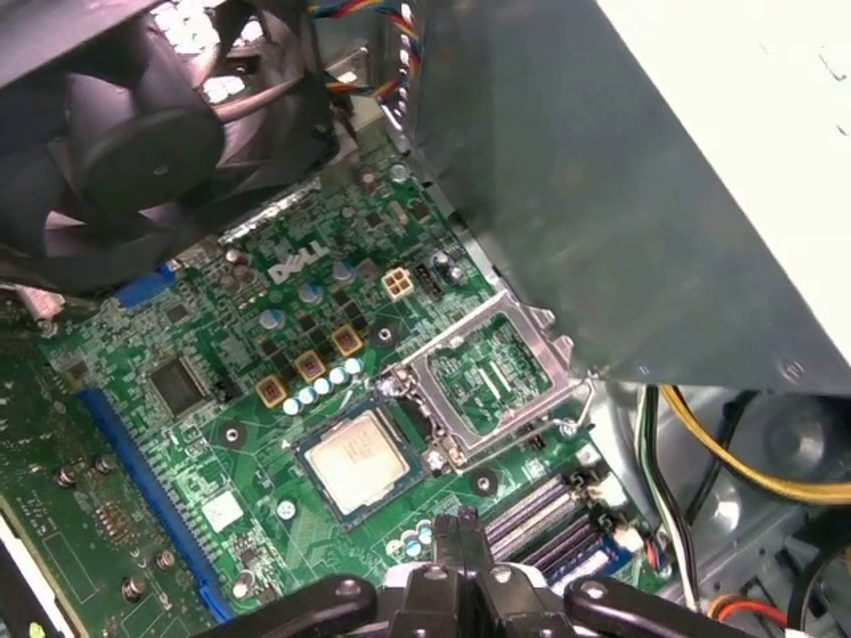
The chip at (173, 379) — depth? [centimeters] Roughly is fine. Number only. 21
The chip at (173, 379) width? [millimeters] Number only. 15
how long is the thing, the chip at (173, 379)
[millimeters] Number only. 21
